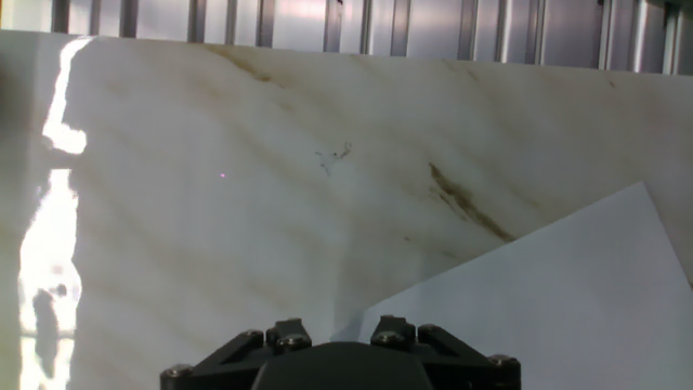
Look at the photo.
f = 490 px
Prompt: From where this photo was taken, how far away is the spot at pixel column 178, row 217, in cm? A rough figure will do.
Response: Roughly 29 cm from the viewpoint.

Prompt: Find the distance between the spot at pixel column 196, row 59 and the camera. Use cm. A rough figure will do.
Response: 29 cm.

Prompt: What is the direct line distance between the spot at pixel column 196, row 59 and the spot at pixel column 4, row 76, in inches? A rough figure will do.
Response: Just about 4 in.

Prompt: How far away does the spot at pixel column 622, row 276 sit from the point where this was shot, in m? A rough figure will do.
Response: 0.29 m, roughly.

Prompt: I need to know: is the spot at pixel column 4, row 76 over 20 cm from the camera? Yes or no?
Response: Yes.

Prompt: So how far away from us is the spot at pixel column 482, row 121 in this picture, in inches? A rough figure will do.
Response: The spot at pixel column 482, row 121 sits about 11 in away.

